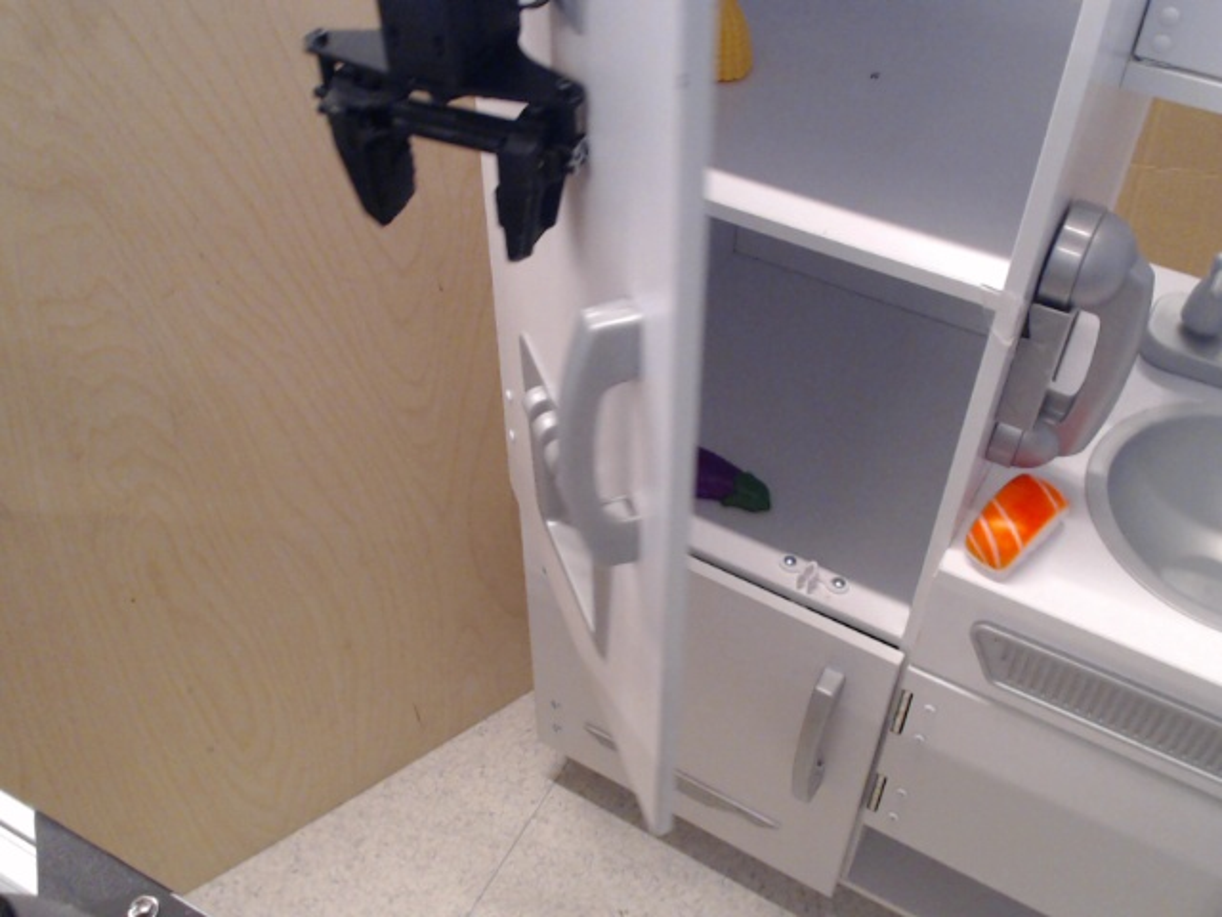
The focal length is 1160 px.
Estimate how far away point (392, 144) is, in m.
0.426
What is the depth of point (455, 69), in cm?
37.4
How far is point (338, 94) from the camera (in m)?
0.404
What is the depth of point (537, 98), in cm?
37.4
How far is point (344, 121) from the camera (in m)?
0.404
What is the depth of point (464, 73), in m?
0.377
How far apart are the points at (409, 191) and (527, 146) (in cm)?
8.3
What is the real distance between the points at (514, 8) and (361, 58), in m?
0.055
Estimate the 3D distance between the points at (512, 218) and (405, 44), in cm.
6.7
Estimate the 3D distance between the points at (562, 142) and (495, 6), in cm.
4.9
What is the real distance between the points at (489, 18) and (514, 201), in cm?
5.9
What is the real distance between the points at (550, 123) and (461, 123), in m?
0.033
